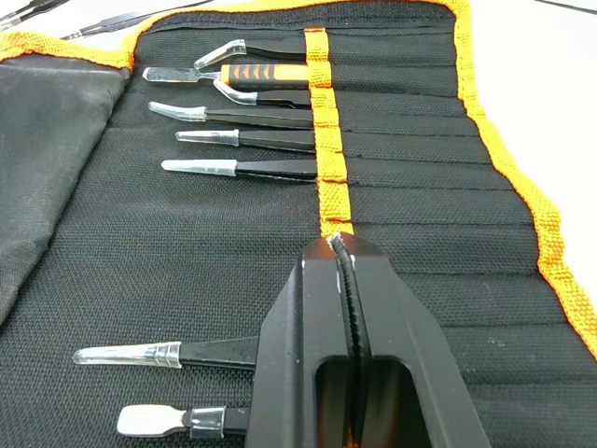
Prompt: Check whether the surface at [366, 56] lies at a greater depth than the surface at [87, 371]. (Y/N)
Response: Y

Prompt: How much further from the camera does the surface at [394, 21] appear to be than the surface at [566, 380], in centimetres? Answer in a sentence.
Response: The distance from the camera to the surface at [394, 21] minus the distance to the surface at [566, 380] comes out to 9.1 cm.

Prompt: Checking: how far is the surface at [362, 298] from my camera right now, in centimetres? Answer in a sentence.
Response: The surface at [362, 298] appears at a camera distance of 6.7 cm.

